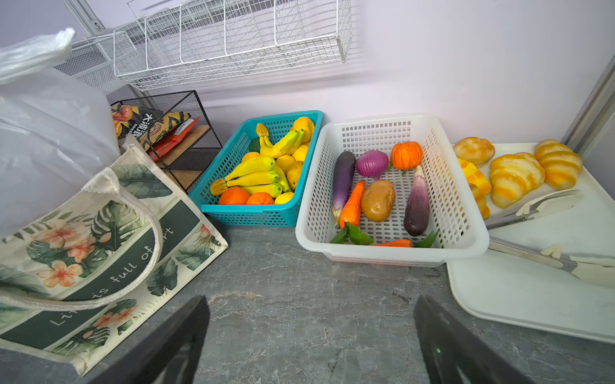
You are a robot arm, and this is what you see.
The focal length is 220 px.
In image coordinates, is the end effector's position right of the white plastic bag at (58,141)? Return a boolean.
true
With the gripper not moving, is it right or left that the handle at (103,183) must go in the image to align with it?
right
